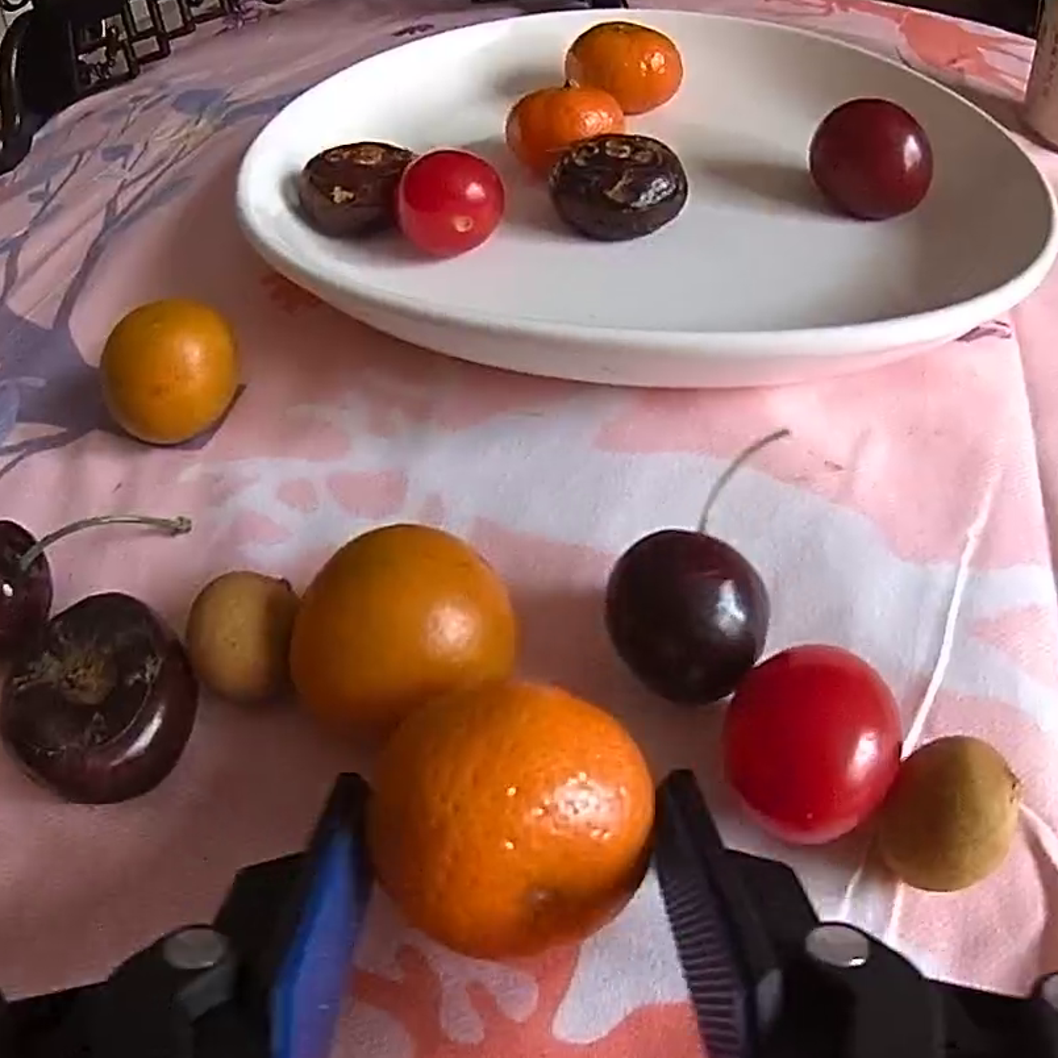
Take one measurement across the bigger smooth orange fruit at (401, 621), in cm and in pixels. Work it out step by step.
True size ≈ 3.8 cm
Opposite edges: (289, 673), (499, 576)
Size in the image = √((499 - 289)² + (673 - 576)²) = 231 px
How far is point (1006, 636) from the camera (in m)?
0.140
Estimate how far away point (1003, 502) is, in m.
0.159
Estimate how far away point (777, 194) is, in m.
0.232
